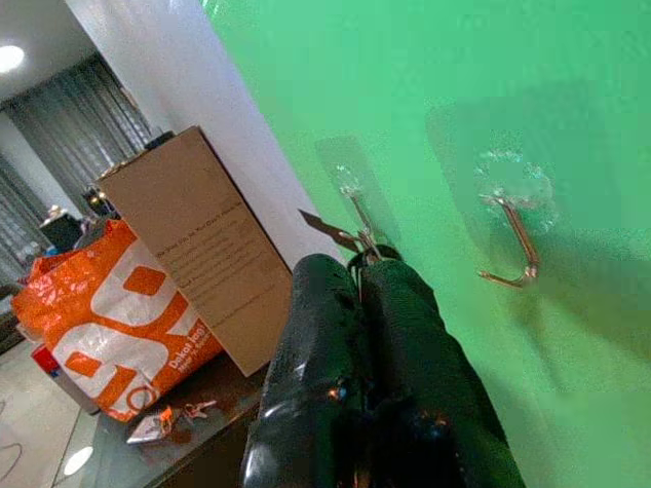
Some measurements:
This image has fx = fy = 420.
Where in the image can you see a brown cardboard box? (208, 260)
What's the range from the camera to the point at (64, 321), in inches? Leave out the unit. 29.0
the point at (469, 143) vs the point at (111, 313), which is further away point at (111, 313)
